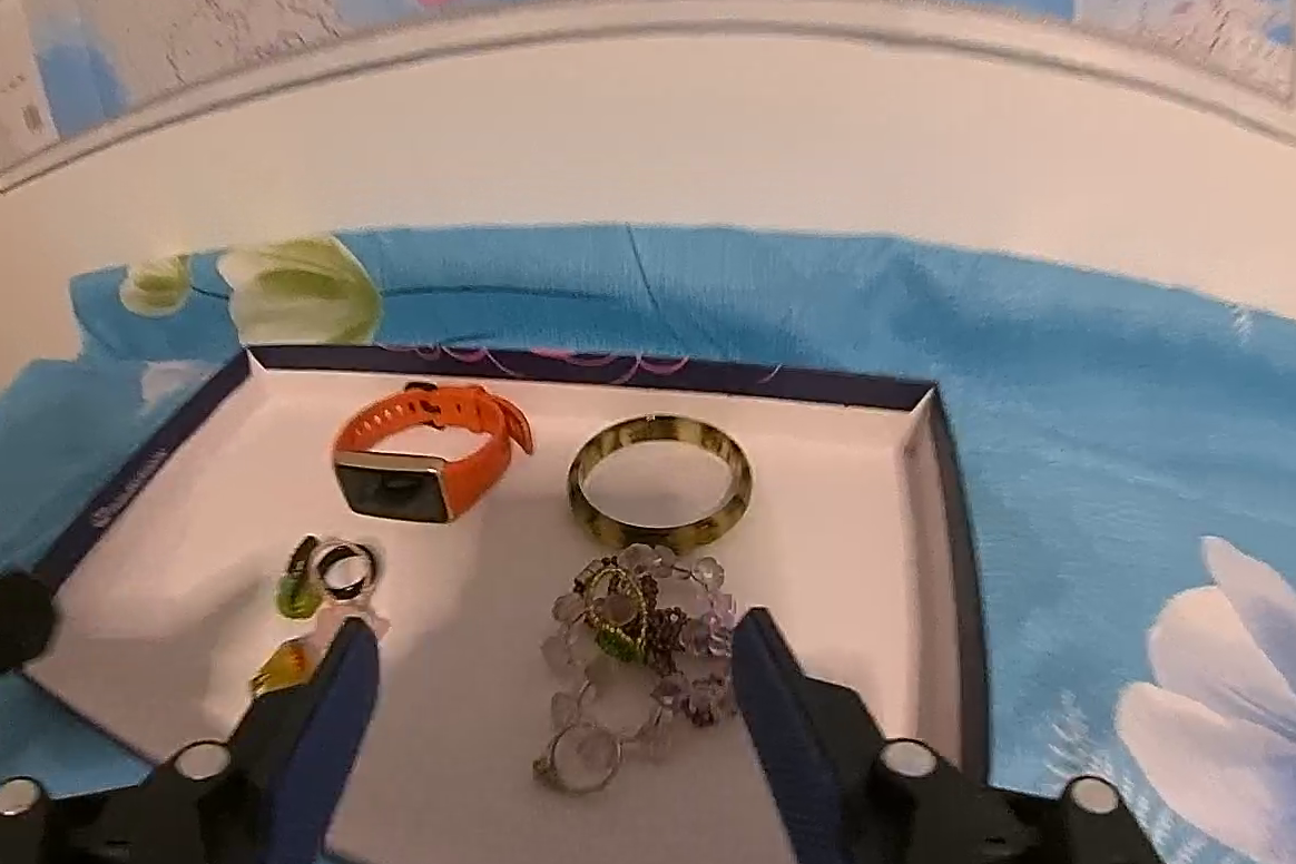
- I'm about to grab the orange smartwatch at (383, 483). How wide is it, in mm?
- ~70 mm
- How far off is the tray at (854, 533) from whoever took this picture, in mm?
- ~201 mm
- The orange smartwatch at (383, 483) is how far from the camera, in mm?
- ~227 mm
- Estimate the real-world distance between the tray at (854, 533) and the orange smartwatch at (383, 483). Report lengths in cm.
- ~15.6 cm
